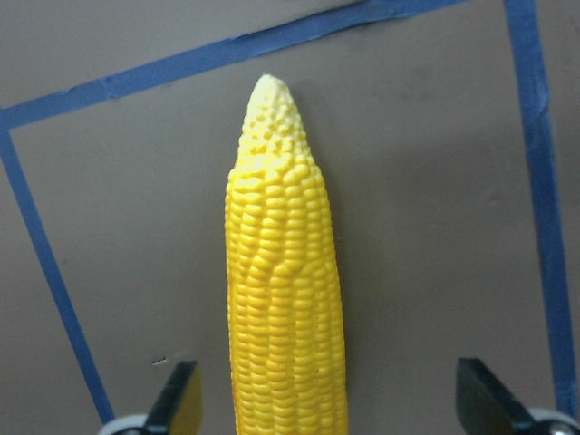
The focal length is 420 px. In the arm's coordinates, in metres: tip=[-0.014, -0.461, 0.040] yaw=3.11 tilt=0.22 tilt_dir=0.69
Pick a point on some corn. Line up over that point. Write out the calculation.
Corn: at (285, 305)
Where the gripper would land: (325, 368)
Offset right in the picture: about -0.014 m
Offset up in the picture: about 0.027 m
Picture right, in the arm's axes = (cos(yaw), sin(yaw)) = (cos(3.11), sin(3.11)) = (-1.000, 0.032)
Picture up, in the arm's axes = (-sin(yaw), cos(yaw)) = (-0.032, -1.000)
Move = offset right * picture right + offset up * picture up = -0.014 * (-1.000, 0.032) + 0.027 * (-0.032, -1.000) = (0.013, -0.027) m
Target = tip + move = (-0.014, -0.461) + (0.013, -0.027) = (-0.001, -0.488) m
Length of the move = sqrt(0.013^2 + (-0.027)^2) = 0.030 m
Lined up to begin with (within 0.02 m)? 0.030 >= 0.02, so no
